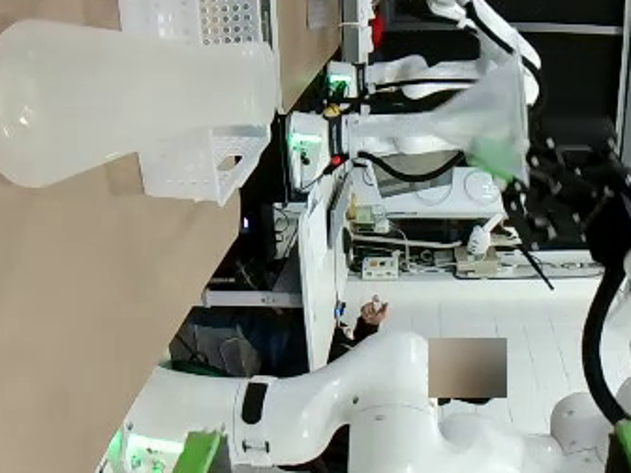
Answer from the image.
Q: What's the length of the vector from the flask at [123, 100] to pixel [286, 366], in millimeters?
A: Approximately 2155 millimeters.
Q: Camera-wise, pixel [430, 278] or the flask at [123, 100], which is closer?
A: The flask at [123, 100].
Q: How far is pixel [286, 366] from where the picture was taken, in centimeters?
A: Approximately 245 centimeters.
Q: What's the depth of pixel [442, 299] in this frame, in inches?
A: Approximately 191 inches.
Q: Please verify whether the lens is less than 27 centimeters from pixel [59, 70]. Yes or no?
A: No.
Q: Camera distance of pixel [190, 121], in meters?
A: Approximately 0.37 meters.
